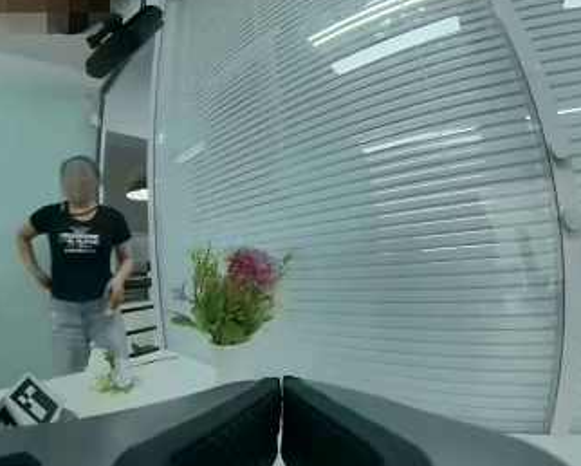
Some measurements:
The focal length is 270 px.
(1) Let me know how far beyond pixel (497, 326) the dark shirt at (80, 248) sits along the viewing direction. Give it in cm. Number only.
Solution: 67.8
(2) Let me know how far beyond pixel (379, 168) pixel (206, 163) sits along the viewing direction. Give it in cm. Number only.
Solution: 30.1
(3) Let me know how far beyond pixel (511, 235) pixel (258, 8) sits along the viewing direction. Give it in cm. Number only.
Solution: 33.9
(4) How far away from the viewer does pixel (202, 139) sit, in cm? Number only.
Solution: 81.5
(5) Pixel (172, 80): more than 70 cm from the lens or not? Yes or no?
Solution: Yes
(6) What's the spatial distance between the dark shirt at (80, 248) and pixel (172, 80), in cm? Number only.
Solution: 83.6
